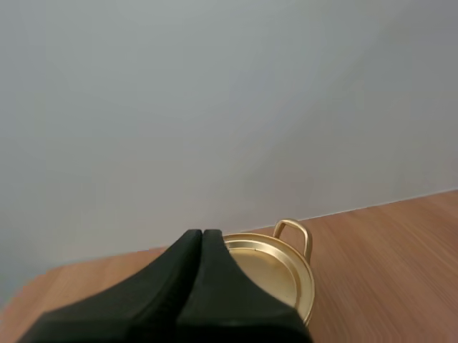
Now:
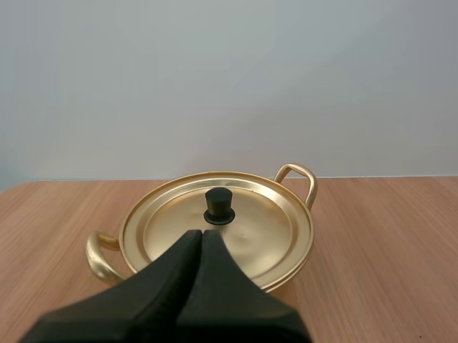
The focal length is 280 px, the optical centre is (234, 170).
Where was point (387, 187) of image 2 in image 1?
[383, 215]
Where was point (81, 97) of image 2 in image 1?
[89, 185]
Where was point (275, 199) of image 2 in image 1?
[276, 254]
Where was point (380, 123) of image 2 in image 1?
[361, 158]
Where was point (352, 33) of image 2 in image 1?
[317, 90]
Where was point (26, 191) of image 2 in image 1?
[47, 278]
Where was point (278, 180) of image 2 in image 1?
[276, 236]
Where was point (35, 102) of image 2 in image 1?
[49, 196]
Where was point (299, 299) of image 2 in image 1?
out of view
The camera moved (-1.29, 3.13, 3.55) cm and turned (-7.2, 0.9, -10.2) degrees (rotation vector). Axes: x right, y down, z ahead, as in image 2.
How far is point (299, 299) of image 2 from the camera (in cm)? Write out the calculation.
Same point in image 1: out of view, so can't triangulate
Depth by eye ~ 25.6 cm
